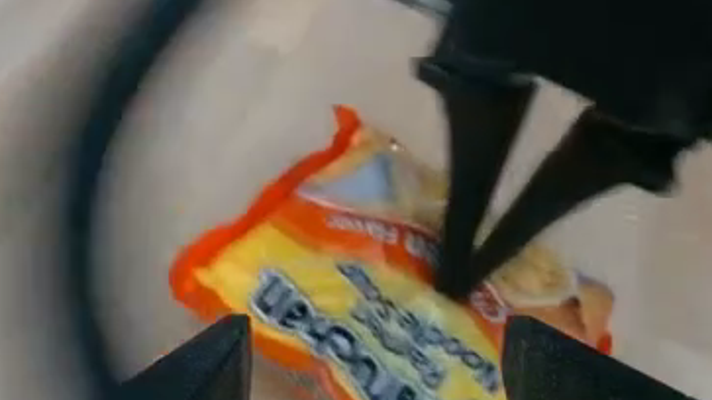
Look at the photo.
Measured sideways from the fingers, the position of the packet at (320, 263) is 0.009 m to the left.
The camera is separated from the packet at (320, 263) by 0.229 m.
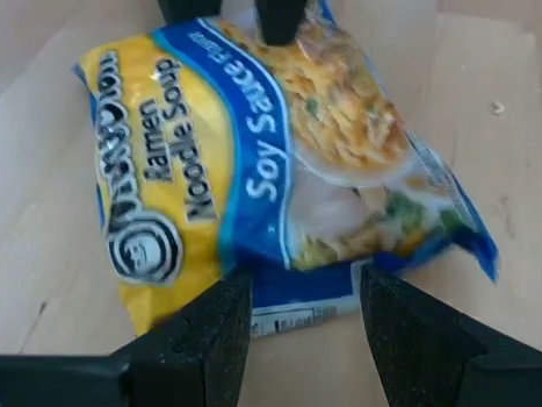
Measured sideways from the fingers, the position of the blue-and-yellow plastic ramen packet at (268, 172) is 0.011 m to the left.
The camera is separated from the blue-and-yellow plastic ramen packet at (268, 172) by 0.109 m.
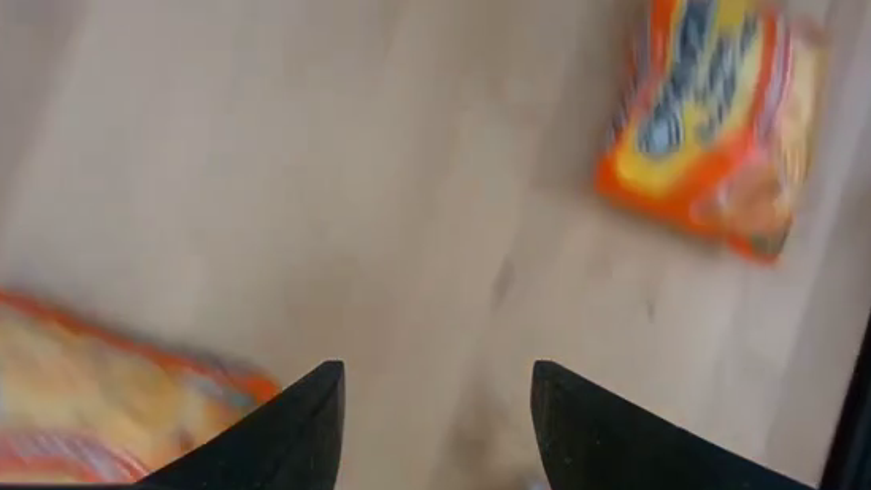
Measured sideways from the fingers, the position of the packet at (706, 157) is 0.148 m to the right.
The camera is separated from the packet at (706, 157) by 0.254 m.
